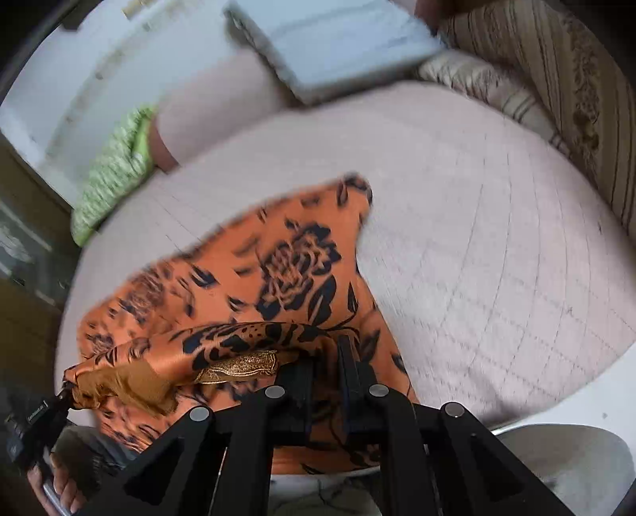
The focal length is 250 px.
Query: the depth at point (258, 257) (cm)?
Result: The depth is 21.1 centimeters.
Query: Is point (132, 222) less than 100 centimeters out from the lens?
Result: Yes.
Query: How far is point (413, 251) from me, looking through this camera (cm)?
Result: I'd say 19.6 centimeters.
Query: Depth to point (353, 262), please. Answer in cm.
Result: Maybe 17.2 centimeters.
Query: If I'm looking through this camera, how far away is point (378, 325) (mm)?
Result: 158 millimeters.
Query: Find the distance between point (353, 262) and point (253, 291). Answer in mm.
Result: My estimate is 85 millimeters.
